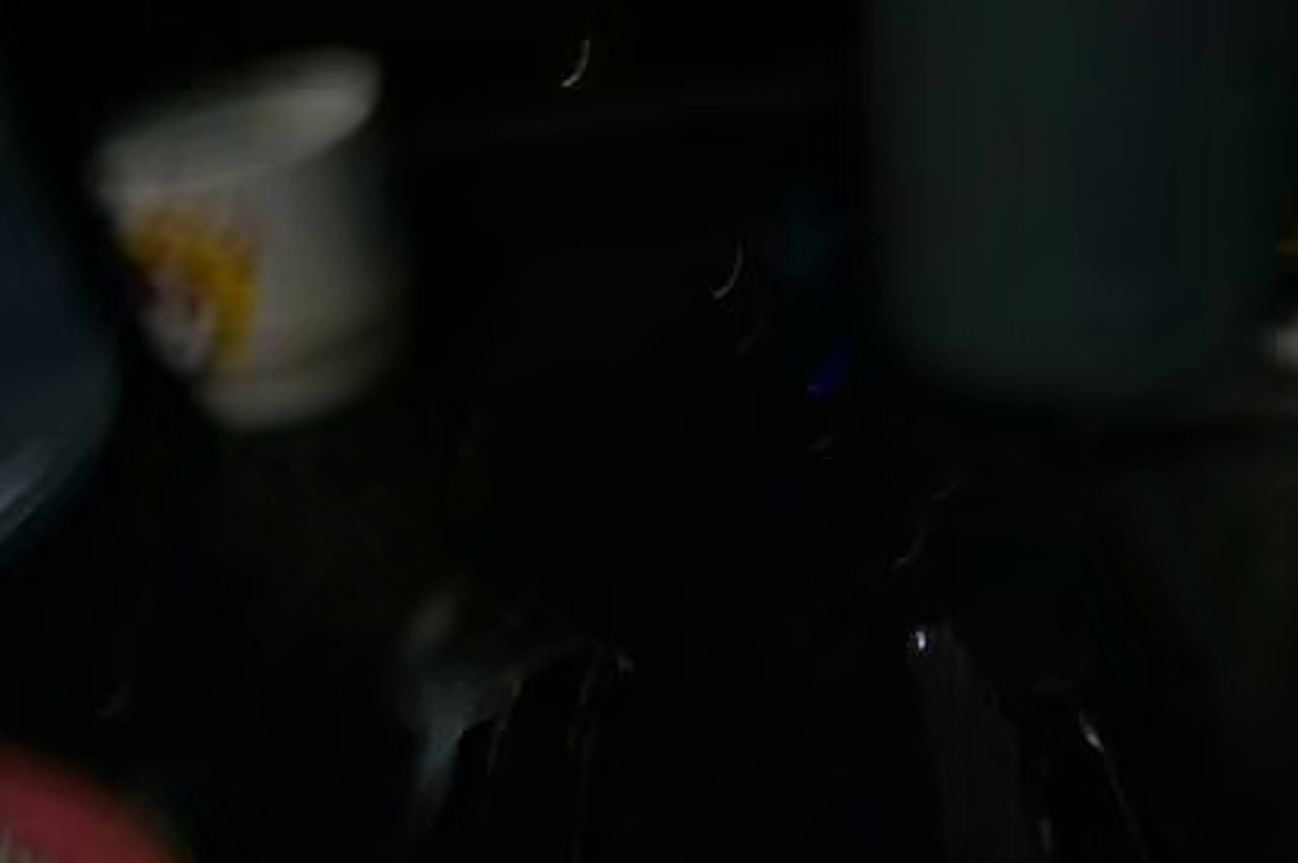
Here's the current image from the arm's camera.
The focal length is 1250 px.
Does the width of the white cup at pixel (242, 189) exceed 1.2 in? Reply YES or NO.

YES

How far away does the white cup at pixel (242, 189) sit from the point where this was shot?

34.1 cm

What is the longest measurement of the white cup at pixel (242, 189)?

11.0 cm

